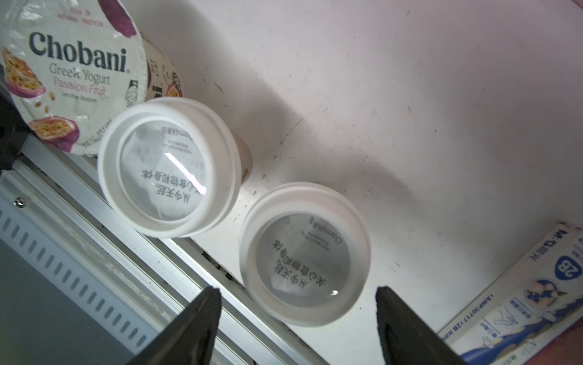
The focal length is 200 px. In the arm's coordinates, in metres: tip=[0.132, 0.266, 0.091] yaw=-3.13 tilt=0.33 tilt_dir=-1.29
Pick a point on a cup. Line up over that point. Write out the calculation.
Cup: pixel (305, 253)
Spot straight below the gripper: (294, 278)
Gap right in the image ≈ 0.005 m
Gap up in the image ≈ 0.014 m
Image right, in the arm's axes = (cos(yaw), sin(yaw)) = (cos(-3.13), sin(-3.13)) = (-1.000, -0.012)
Image up, in the arm's axes = (-sin(yaw), cos(yaw)) = (0.012, -1.000)
Move = gap right * image right + gap up * image up = 0.005 * (-1.000, -0.012) + 0.014 * (0.012, -1.000) = (-0.005, -0.014) m
Target = tip + move = (0.132, 0.266) + (-0.005, -0.014) = (0.127, 0.252) m
Distance to move = sqrt((-0.005)^2 + (-0.014)^2) = 0.015 m
Lined up already (within 0.02 m)? 0.015 < 0.02, so yes
